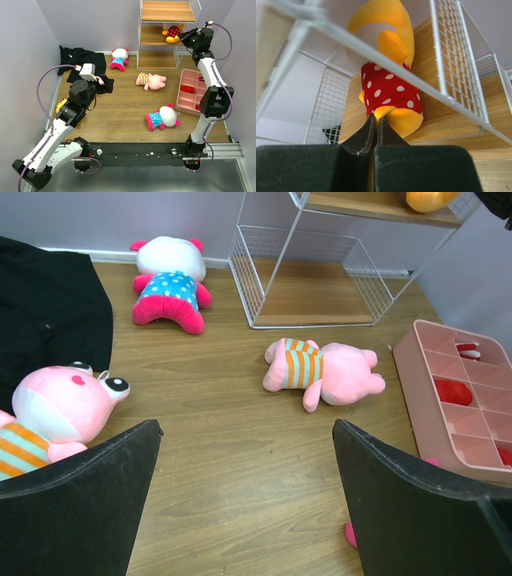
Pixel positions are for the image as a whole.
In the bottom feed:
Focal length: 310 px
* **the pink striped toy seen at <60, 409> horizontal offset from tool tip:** 21.0cm left
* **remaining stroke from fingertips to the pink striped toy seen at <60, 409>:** 11.8cm
